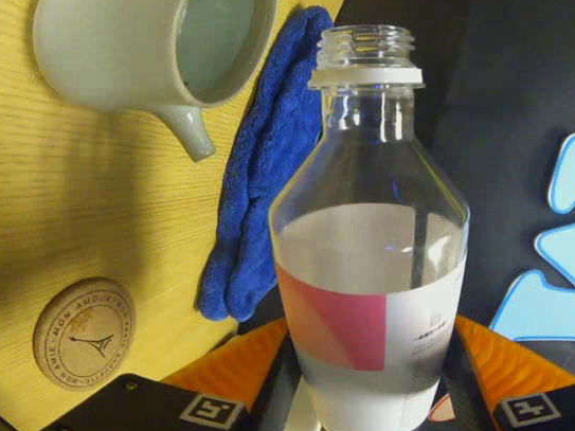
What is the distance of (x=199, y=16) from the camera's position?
10.0 centimetres

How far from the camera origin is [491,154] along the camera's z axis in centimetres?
36.2

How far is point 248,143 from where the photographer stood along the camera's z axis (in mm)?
281

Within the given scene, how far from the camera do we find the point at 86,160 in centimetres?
14.4

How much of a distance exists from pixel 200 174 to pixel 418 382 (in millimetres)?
225

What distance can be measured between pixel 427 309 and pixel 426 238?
23 millimetres

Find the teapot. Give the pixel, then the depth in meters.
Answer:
(156, 21), 0.066 meters

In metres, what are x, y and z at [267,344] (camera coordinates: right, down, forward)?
(-0.010, 0.055, 0.119)

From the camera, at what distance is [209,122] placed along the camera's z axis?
0.24m

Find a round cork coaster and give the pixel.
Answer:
(84,335)

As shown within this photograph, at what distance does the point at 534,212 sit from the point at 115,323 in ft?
1.58

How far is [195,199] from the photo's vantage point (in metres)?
0.27

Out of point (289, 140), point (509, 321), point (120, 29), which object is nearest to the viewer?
point (120, 29)

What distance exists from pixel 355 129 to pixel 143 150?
15.0cm

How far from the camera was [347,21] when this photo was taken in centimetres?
38.7

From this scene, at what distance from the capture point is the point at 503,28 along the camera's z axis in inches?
12.50

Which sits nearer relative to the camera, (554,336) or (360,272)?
(360,272)

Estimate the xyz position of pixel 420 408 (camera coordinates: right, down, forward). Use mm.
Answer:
(47, 93, 109)

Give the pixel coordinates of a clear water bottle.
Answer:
[367, 238]
